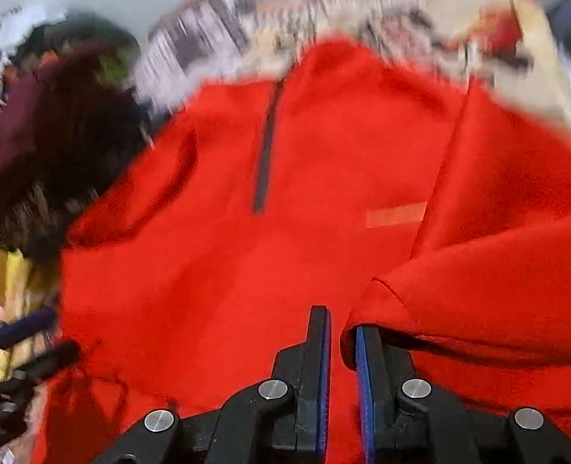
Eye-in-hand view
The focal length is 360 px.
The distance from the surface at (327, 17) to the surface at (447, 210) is 541mm.
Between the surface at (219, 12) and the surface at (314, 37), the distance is 241mm.
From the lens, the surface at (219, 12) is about 630mm away.
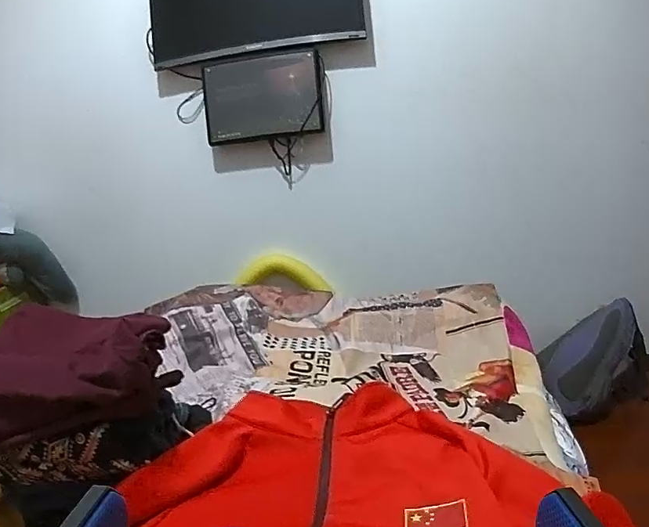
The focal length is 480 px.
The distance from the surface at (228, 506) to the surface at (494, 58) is 1577mm.
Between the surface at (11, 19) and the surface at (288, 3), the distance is 1172mm.
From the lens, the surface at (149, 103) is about 1602mm away.
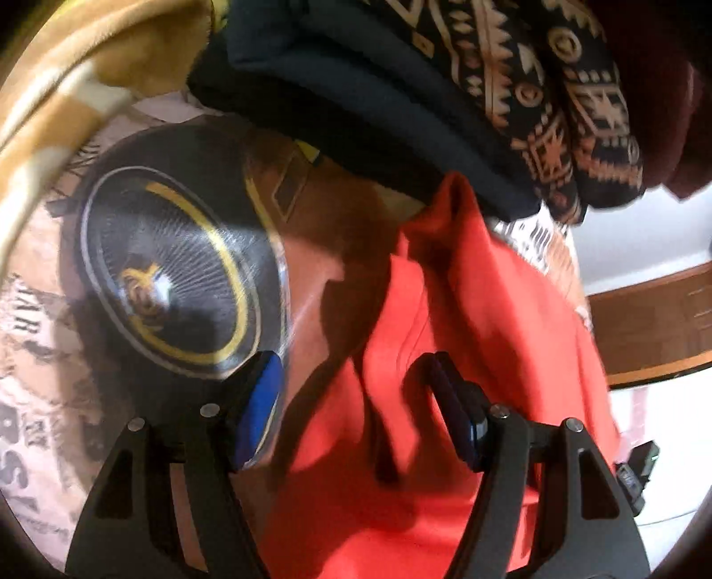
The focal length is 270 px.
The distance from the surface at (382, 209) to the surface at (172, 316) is 138mm.
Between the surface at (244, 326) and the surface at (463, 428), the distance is 96mm.
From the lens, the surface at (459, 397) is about 83mm away.
